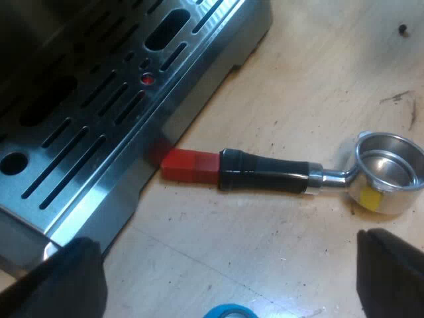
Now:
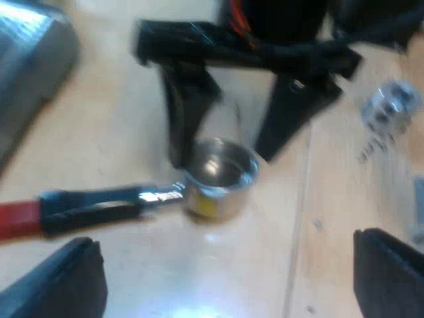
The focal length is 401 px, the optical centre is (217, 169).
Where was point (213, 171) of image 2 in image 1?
[381, 166]
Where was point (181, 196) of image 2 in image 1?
[344, 182]
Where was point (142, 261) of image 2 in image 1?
[295, 233]
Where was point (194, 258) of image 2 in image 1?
[345, 244]
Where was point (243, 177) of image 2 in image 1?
[413, 179]
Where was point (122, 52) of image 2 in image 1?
[309, 34]
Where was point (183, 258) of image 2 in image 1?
[334, 241]
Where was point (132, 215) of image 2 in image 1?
[295, 189]
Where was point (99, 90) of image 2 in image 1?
[282, 68]
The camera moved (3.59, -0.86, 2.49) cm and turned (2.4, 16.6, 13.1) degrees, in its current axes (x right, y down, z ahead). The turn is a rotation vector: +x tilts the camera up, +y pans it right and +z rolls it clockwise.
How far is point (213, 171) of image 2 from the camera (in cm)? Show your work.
Match in image 1: (381, 166)
Lens distortion: small
Corrected for the turn = (381, 166) rotated by (-2.4, -16.6, -13.1) degrees = (255, 161)
Disparity in x = 255 - 213 = 42 px
Pixels from centre = 255 - 217 = 38 px
Depth = (focal length * move right - pixels from centre * move ahead) / disparity = (401 * 3.59 - 38 * 2.49) / 42 = (1439.59 - 94.62) / 42 = 1344.97 / 42 = 32.0 cm
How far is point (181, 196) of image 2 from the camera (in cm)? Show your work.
Match in image 1: (344, 182)
Lens distortion: small
Corrected for the turn = (344, 182) rotated by (-2.4, -16.6, -13.1) degrees = (226, 183)
Disparity in x = 226 - 181 = 45 px
Pixels from centre = 226 - 217 = 9 px
Depth = (focal length * move right - pixels from centre * move ahead) / disparity = (401 * 3.59 - 9 * 2.49) / 45 = (1439.59 - 22.41) / 45 = 1417.18 / 45 = 31.5 cm
